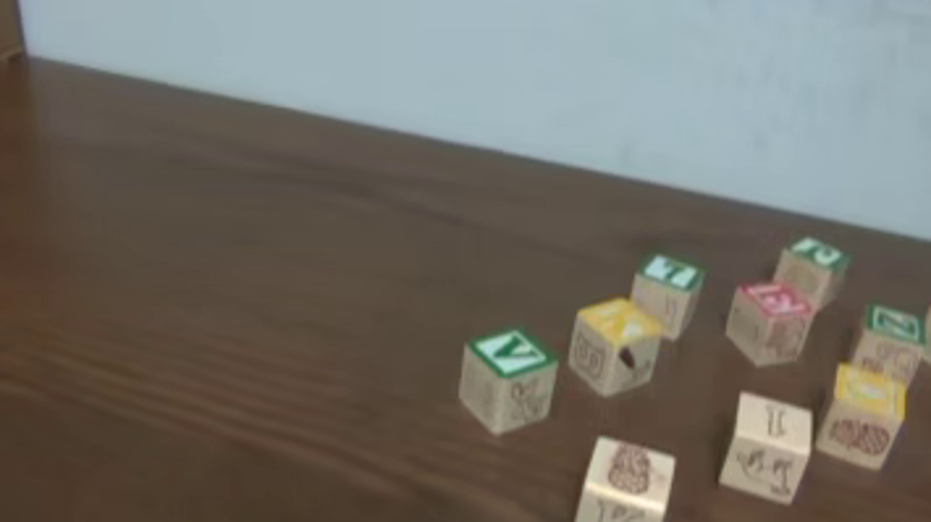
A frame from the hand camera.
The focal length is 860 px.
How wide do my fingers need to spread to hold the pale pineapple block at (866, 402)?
2.9 cm
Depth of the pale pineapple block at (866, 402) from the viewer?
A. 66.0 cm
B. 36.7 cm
B
